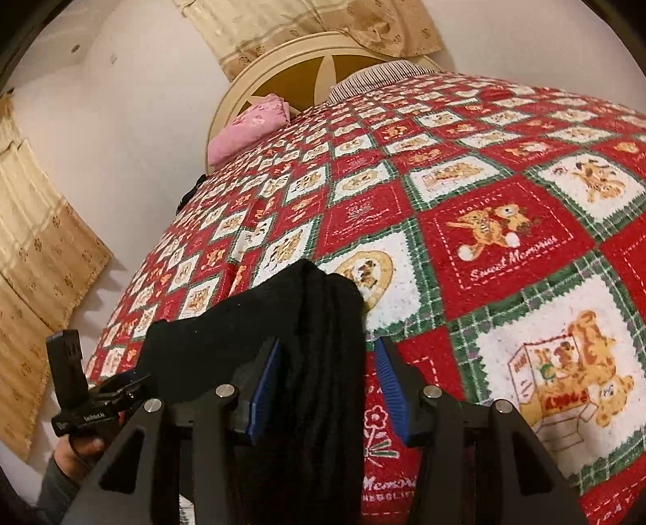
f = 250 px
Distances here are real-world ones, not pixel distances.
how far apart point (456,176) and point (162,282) 0.562 m.
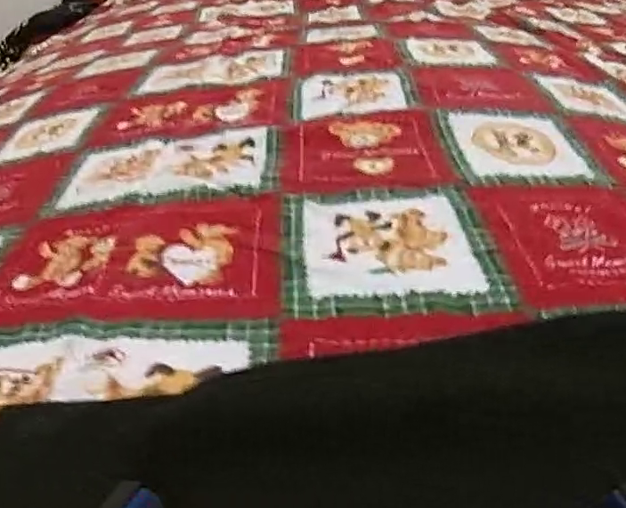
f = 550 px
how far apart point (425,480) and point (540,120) 0.288 m.
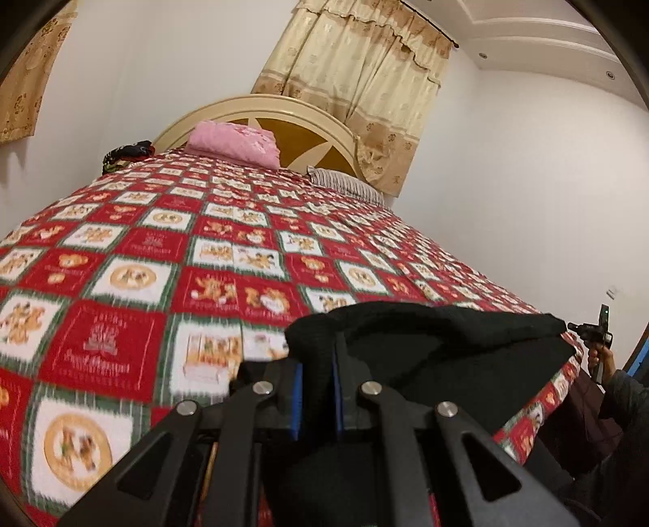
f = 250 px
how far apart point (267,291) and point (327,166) 1.739 m.
